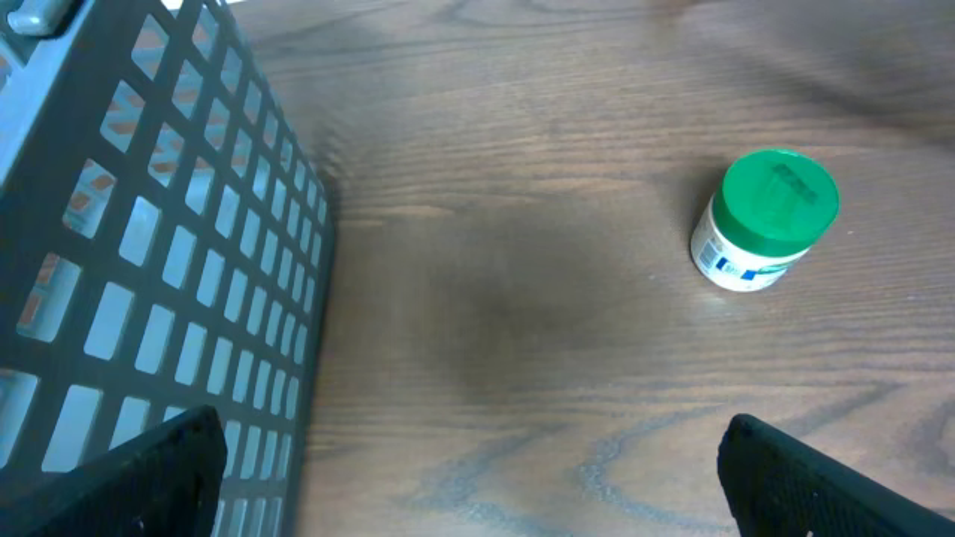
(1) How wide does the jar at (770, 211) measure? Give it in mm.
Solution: Somewhere near 64 millimetres.
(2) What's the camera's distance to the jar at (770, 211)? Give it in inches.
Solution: Depth: 11.3 inches.
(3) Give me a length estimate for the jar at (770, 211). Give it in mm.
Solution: Estimated 99 millimetres.
